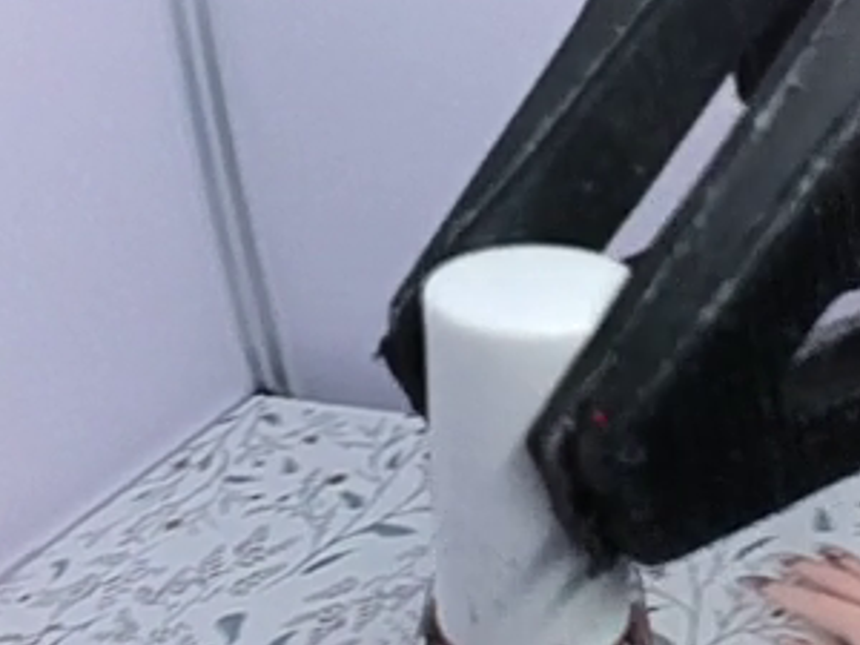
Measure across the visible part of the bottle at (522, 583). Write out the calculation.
Actual size: about 1.6 cm
Edges: (434, 583), (637, 583)
Apparent size = 637 - 434 = 203 px
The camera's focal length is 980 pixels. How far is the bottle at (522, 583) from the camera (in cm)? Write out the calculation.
Distance = focal length * actual size / apparent size = 980 * 1.6 / 203 = 7.7 cm
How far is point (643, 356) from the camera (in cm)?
6.1
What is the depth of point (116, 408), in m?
0.75
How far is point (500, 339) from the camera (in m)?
0.06
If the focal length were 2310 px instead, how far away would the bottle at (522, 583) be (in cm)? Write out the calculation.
Distance = focal length * actual size / apparent size = 2310 * 1.6 / 203 = 18.2 cm
